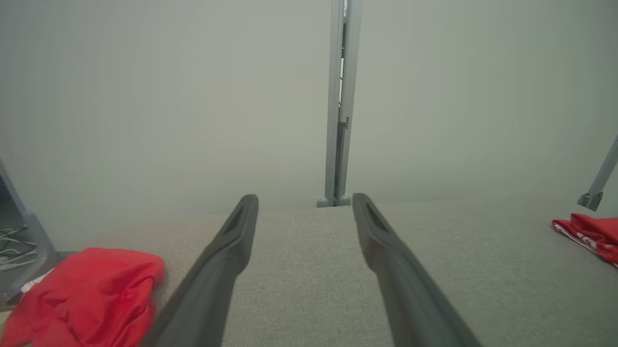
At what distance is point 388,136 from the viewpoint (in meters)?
0.73

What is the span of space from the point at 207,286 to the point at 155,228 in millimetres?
467

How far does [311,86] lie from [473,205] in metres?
0.49

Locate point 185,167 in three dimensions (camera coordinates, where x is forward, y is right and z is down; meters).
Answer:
(0.709, -0.370, -0.049)

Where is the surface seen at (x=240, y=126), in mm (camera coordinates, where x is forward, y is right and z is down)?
(671, -192, -163)

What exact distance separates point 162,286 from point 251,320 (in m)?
0.14

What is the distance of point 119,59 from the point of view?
0.57m

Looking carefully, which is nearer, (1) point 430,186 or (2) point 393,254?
(2) point 393,254

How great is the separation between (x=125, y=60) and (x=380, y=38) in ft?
2.14

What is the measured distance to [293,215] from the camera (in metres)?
0.48

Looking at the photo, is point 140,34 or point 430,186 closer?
point 140,34

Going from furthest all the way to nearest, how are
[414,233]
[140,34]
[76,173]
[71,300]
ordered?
1. [76,173]
2. [140,34]
3. [414,233]
4. [71,300]

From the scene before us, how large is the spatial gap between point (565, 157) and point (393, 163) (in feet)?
2.06

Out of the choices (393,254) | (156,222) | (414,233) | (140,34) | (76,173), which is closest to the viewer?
(393,254)

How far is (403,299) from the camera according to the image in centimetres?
6.1

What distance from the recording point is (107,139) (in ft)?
2.14

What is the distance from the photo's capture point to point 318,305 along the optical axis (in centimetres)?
27.4

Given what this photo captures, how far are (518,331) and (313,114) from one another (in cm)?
60.2

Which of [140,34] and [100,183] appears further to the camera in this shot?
[100,183]

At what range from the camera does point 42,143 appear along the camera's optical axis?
639mm

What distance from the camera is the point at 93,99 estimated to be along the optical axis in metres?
0.60

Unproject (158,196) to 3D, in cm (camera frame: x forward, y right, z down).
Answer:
(74.3, -47.6, 4.2)

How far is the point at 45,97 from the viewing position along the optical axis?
587 millimetres
